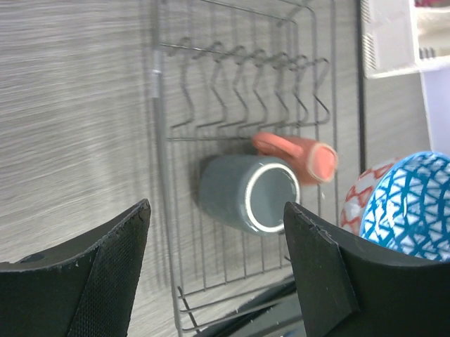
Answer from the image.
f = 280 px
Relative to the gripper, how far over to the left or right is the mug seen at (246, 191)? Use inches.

1 in right.

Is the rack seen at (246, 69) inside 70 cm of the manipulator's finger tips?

Yes.

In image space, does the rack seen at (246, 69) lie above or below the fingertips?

Above.

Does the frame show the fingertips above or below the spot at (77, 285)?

Above.

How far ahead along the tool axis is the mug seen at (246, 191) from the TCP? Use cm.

Around 7 cm.

